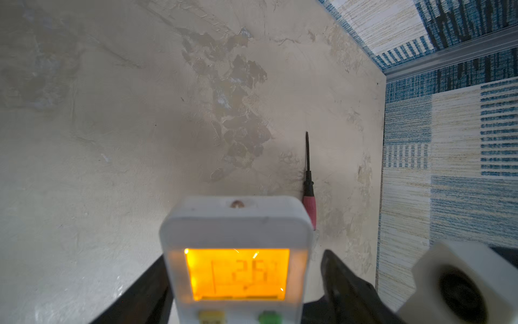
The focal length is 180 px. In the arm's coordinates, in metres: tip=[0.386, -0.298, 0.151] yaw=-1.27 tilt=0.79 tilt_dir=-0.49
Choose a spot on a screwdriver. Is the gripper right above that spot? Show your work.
Screwdriver: pixel (308, 199)
Where the gripper would land: (247, 261)
Gap right in the picture: about 0.219 m
Gap up in the picture: about -0.007 m (measured parallel to the ground, though from here the point appears above the landing spot)
Picture right, in the arm's axes = (cos(yaw), sin(yaw)) = (cos(-1.27), sin(-1.27)) = (0.296, -0.955)
Picture up, in the arm's axes = (-sin(yaw), cos(yaw)) = (0.955, 0.296)
Move = gap right * picture right + gap up * picture up = 0.219 * (0.296, -0.955) + (-0.007) * (0.955, 0.296) = (0.058, -0.211) m
Goal = tip + move = (0.386, -0.298) + (0.058, -0.211) = (0.444, -0.509) m
Distance to move = sqrt(0.058^2 + (-0.211)^2) = 0.219 m
Lined up (within 0.02 m)? 0.219 >= 0.02, so no
